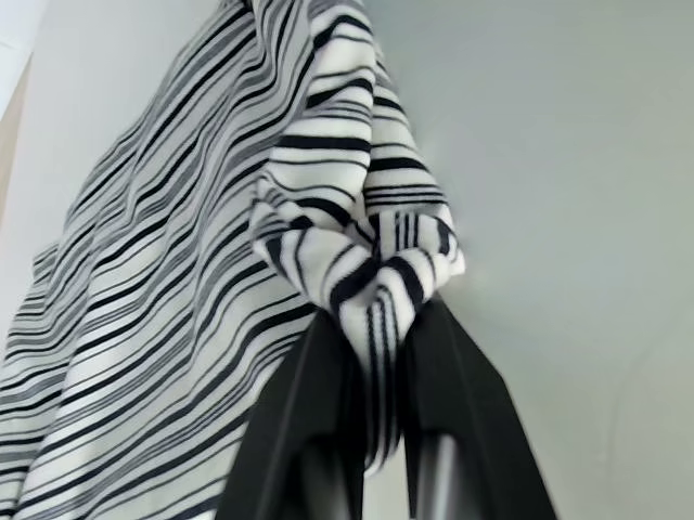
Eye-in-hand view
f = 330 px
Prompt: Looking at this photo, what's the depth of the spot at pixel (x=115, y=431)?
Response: Its depth is about 6.6 inches.

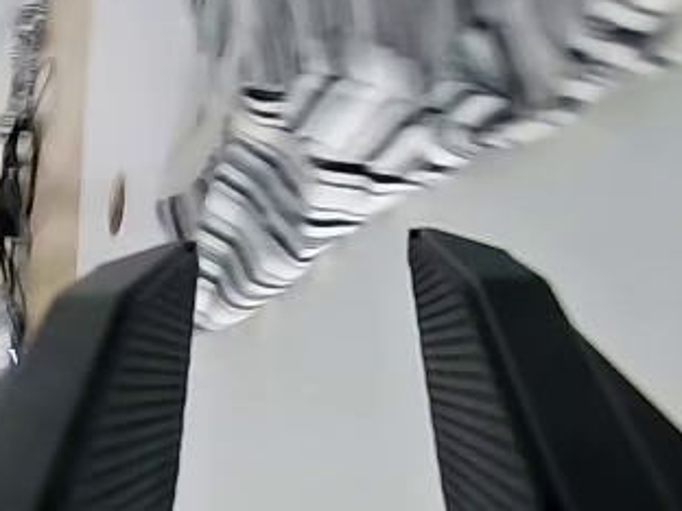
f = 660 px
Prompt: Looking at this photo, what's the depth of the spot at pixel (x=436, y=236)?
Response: Its depth is about 3.7 inches.

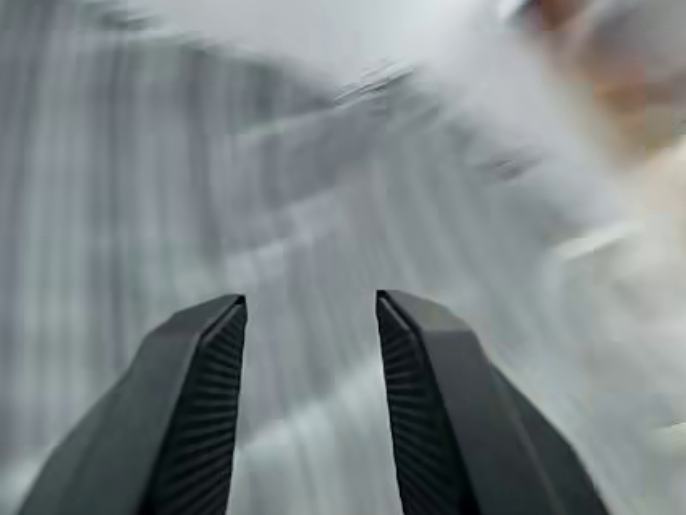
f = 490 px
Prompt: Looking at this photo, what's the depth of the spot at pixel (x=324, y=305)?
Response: Its depth is about 7.9 inches.

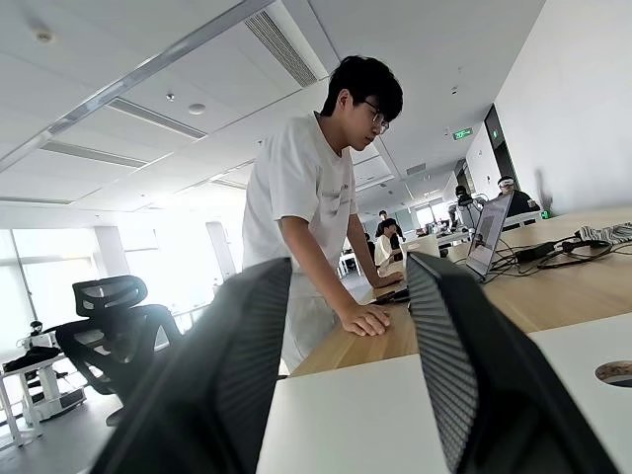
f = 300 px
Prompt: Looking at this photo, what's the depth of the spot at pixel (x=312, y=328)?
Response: Its depth is about 34.8 inches.

